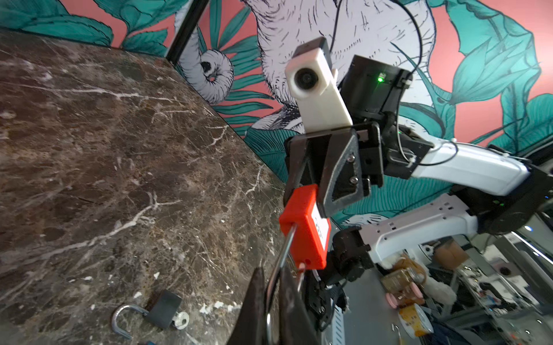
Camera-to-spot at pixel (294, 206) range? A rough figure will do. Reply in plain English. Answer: In this image, the depth of the spot at pixel (294, 206) is roughly 13 cm.
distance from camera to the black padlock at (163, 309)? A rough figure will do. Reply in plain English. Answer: Along the camera's viewing axis, the black padlock at (163, 309) is 23 cm out.
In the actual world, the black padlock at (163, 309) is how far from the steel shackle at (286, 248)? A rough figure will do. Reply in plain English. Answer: From the black padlock at (163, 309) to the steel shackle at (286, 248) it is 23 cm.
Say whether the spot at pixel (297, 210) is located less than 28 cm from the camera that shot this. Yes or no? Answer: yes
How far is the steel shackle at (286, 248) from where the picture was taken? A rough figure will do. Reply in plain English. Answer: From the viewpoint of this photo, the steel shackle at (286, 248) is 10 cm away.
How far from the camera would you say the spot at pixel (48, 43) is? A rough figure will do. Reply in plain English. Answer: From the lens, the spot at pixel (48, 43) is about 37 cm away.
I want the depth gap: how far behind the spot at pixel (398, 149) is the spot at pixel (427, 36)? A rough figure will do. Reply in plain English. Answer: Relative to the camera, the spot at pixel (427, 36) is deeper than the spot at pixel (398, 149) by 26 cm.
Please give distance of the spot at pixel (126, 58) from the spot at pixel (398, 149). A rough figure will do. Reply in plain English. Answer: The estimated distance from the spot at pixel (398, 149) to the spot at pixel (126, 58) is 64 cm.
